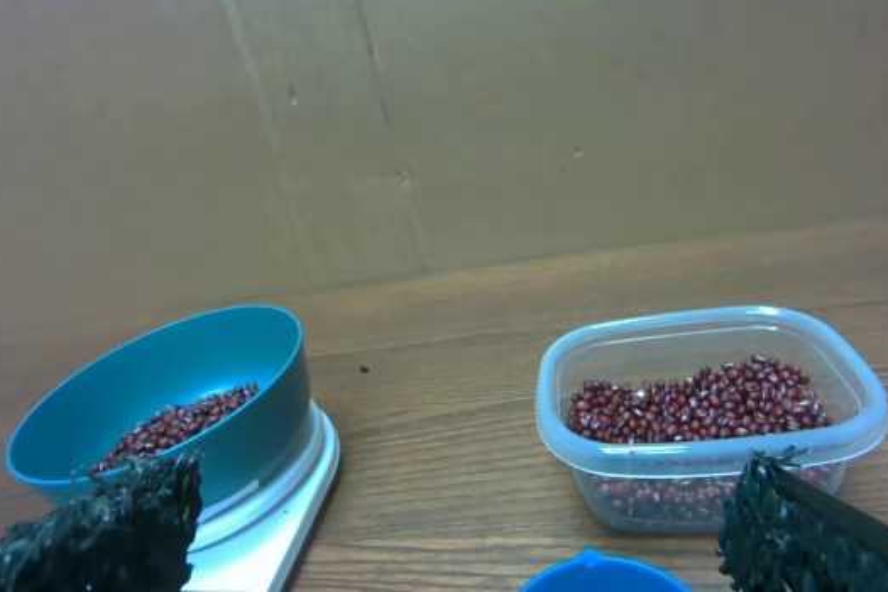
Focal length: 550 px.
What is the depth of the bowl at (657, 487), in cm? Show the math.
Physical size ≈ 15.1 cm
Opposite edges: (544, 443), (884, 394)
Size in pixels = √((884 - 544)² + (443 - 394)²) = 344 px
Depth = focal length · physical size / size in pixels = 550 · 15.1 / 344 = 24.1 cm
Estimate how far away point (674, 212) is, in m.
0.584
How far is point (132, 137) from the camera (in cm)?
62.2
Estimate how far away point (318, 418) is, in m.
0.370
